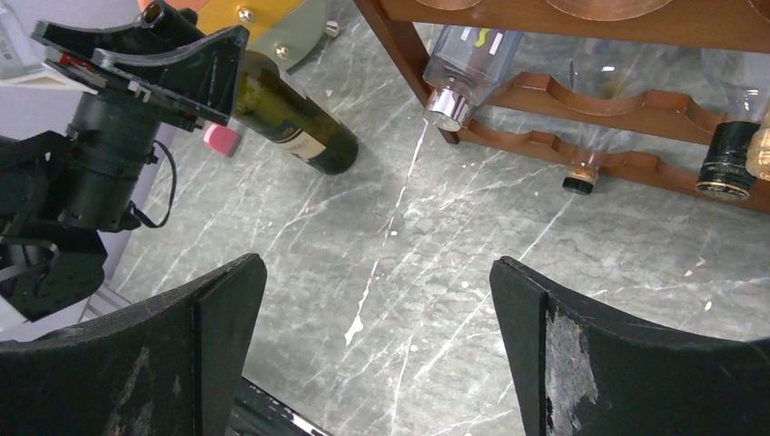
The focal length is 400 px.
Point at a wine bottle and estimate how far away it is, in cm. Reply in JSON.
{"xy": [276, 109], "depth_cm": 41.9}
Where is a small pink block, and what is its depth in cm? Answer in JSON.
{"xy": [222, 138], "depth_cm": 63.8}
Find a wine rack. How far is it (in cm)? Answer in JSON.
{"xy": [725, 24], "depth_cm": 19.1}
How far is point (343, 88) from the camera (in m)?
0.604
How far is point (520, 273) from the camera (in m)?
0.118
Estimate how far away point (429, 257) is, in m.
0.477
